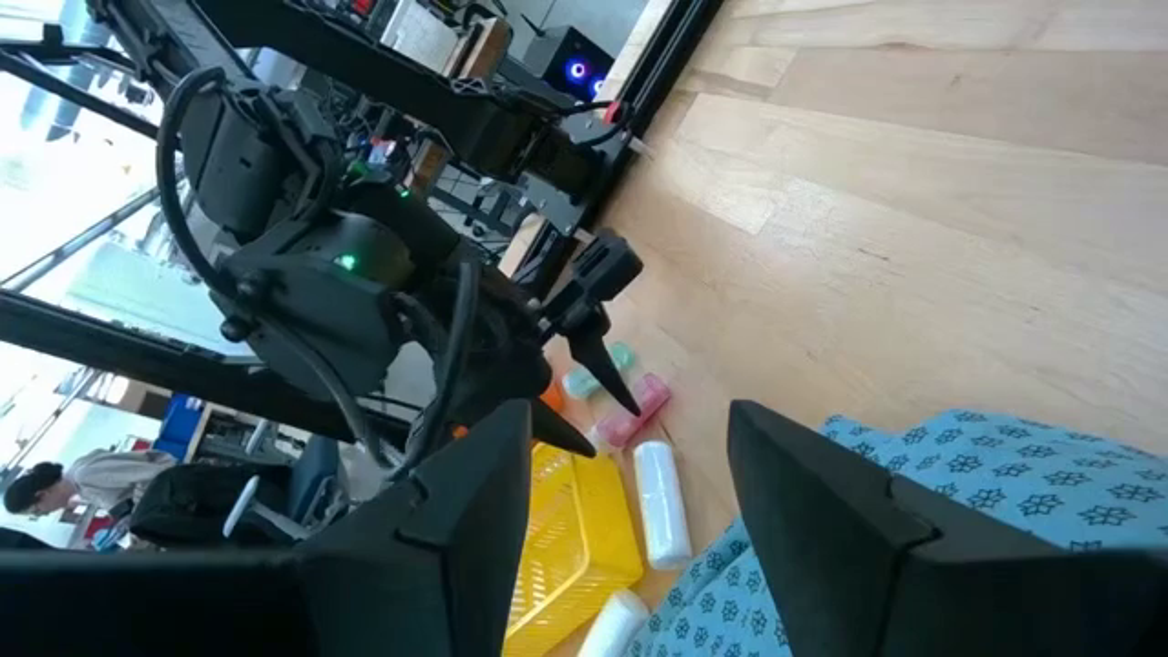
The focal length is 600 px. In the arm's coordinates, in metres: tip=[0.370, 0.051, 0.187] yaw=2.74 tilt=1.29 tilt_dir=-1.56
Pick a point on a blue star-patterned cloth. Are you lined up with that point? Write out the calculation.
Blue star-patterned cloth: at (1041, 479)
Where the gripper would land if it went straight down: (1101, 607)
Offset right in the image ~ 0.023 m (measured parallel to the ground, though from here the point appears left of the landing spot)
Offset up in the image ~ 0.016 m
Image right, in the arm's axes = (cos(yaw), sin(yaw)) = (cos(2.74), sin(2.74)) = (-0.920, 0.391)
Image up, in the arm's axes = (-sin(yaw), cos(yaw)) = (-0.391, -0.920)
Move = offset right * image right + offset up * image up = 0.023 * (-0.920, 0.391) + 0.016 * (-0.391, -0.920) = (-0.027, -0.006) m
Goal = tip + move = (0.370, 0.051) + (-0.027, -0.006) = (0.343, 0.045) m
Length of the move = sqrt((-0.027)**2 + (-0.006)**2) = 0.028 m
Lined up (within 0.02 m)? 0.028 >= 0.02, so no
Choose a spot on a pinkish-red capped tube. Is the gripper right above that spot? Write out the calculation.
Pinkish-red capped tube: at (652, 393)
Where the gripper would land if it went straight down: (1101, 607)
Offset right in the image ~ -0.189 m
Offset up in the image ~ 0.186 m
Image right, in the arm's axes = (cos(yaw), sin(yaw)) = (cos(2.74), sin(2.74)) = (-0.920, 0.391)
Image up, in the arm's axes = (-sin(yaw), cos(yaw)) = (-0.391, -0.920)
Move = offset right * image right + offset up * image up = -0.189 * (-0.920, 0.391) + 0.186 * (-0.391, -0.920) = (0.101, -0.245) m
Goal = tip + move = (0.370, 0.051) + (0.101, -0.245) = (0.471, -0.194) m
Length of the move = sqrt(0.101**2 + (-0.245)**2) = 0.265 m
Lined up (within 0.02 m)? 0.265 >= 0.02, so no
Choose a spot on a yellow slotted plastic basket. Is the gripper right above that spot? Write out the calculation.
Yellow slotted plastic basket: at (555, 546)
Where the gripper would land if it went straight down: (1101, 607)
Offset right in the image ~ -0.313 m
Offset up in the image ~ 0.113 m
Image right, in the arm's axes = (cos(yaw), sin(yaw)) = (cos(2.74), sin(2.74)) = (-0.920, 0.391)
Image up, in the arm's axes = (-sin(yaw), cos(yaw)) = (-0.391, -0.920)
Move = offset right * image right + offset up * image up = -0.313 * (-0.920, 0.391) + 0.113 * (-0.391, -0.920) = (0.244, -0.226) m
Goal = tip + move = (0.370, 0.051) + (0.244, -0.226) = (0.614, -0.175) m
Length of the move = sqrt(0.244**2 + (-0.226)**2) = 0.333 m
Lined up (within 0.02 m)? 0.333 >= 0.02, so no
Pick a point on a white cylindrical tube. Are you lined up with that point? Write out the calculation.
White cylindrical tube: at (659, 500)
Where the gripper would land if it went straight down: (1101, 607)
Offset right in the image ~ -0.185 m
Offset up in the image ~ 0.101 m
Image right, in the arm's axes = (cos(yaw), sin(yaw)) = (cos(2.74), sin(2.74)) = (-0.920, 0.391)
Image up, in the arm's axes = (-sin(yaw), cos(yaw)) = (-0.391, -0.920)
Move = offset right * image right + offset up * image up = -0.185 * (-0.920, 0.391) + 0.101 * (-0.391, -0.920) = (0.131, -0.165) m
Goal = tip + move = (0.370, 0.051) + (0.131, -0.165) = (0.501, -0.114) m
Length of the move = sqrt(0.131**2 + (-0.165)**2) = 0.211 m
Lined up (within 0.02 m)? 0.211 >= 0.02, so no
